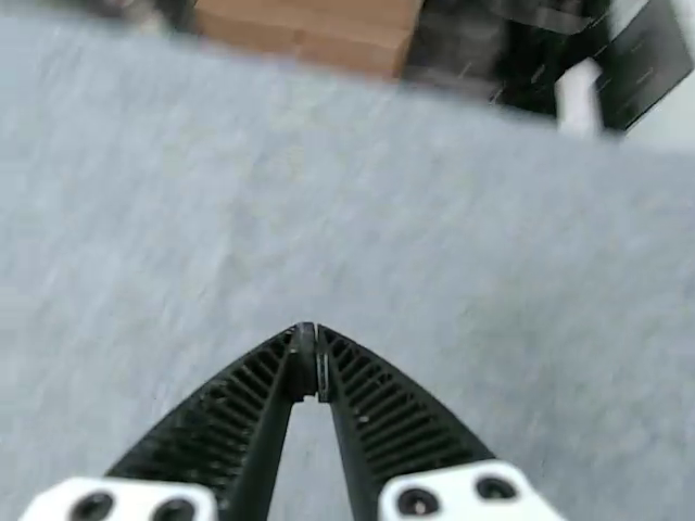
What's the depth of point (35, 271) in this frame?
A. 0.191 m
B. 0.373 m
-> B
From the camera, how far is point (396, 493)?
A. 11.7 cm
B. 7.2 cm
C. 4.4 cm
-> B
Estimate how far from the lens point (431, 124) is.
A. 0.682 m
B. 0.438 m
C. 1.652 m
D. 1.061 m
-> B
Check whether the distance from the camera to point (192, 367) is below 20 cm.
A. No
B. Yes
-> A
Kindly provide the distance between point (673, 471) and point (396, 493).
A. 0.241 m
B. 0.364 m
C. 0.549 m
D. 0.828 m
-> B
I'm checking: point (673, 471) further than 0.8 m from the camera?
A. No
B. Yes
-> A
